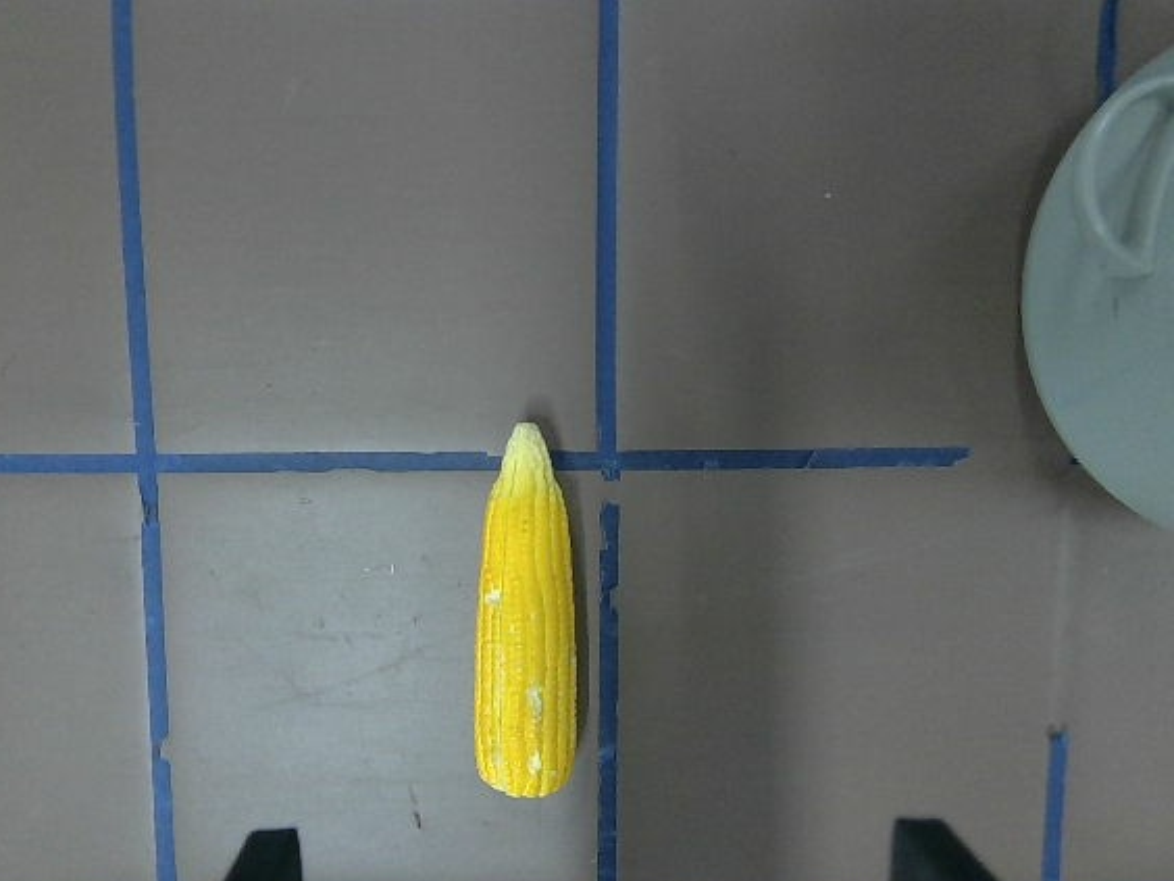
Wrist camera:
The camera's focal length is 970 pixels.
the corn at (523,621) physical width ... 4.5cm
the corn at (523,621) len ... 18.0cm
